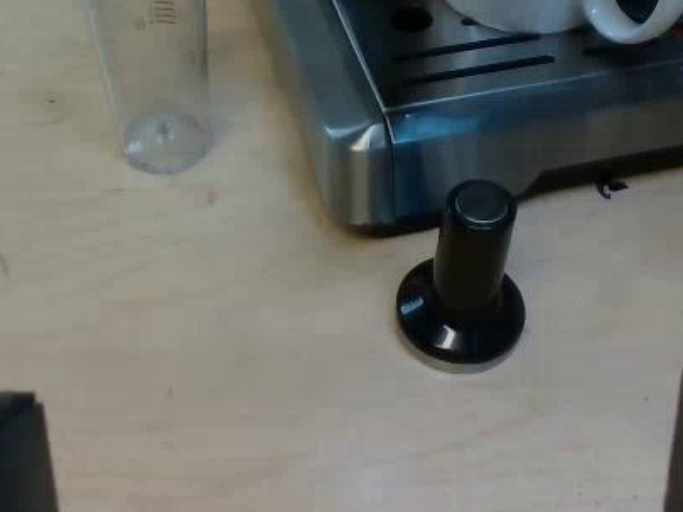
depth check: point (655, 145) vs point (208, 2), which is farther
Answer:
Point (208, 2)
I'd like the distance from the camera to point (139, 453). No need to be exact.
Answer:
36 cm
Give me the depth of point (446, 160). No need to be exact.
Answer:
40 cm
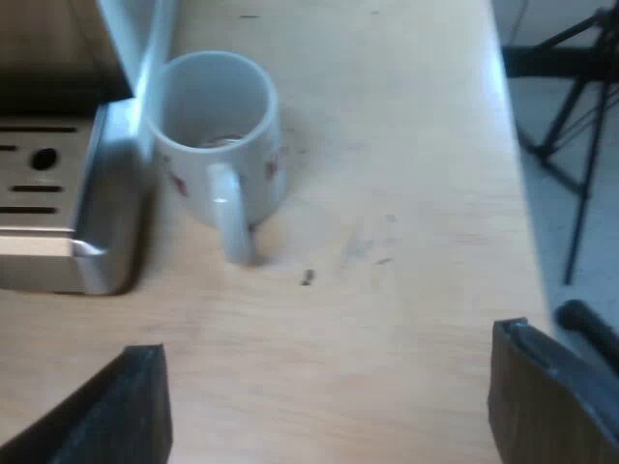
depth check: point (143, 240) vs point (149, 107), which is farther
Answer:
Point (143, 240)
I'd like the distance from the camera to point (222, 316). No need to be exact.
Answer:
40 cm
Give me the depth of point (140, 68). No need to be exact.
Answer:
43 cm
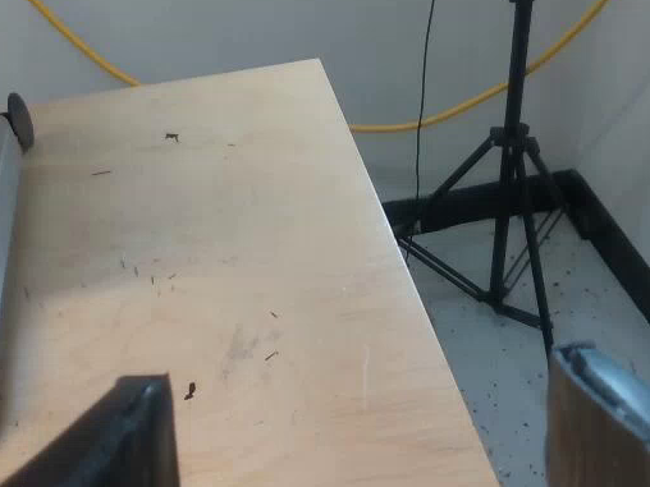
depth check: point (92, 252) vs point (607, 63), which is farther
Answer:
Point (607, 63)
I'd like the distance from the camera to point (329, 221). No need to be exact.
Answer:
61 cm
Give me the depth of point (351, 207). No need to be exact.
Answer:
62 cm
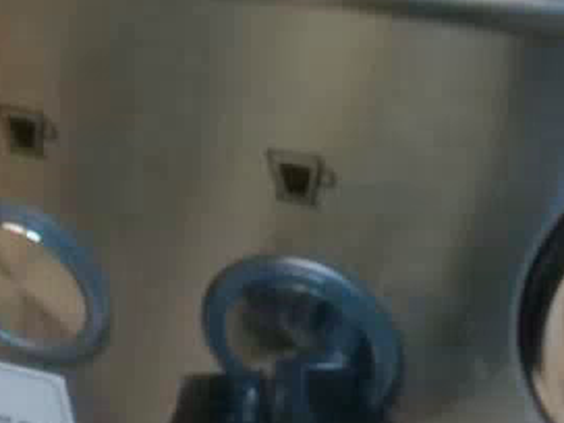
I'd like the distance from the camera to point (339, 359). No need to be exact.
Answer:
12 cm
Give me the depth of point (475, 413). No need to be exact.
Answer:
12 cm
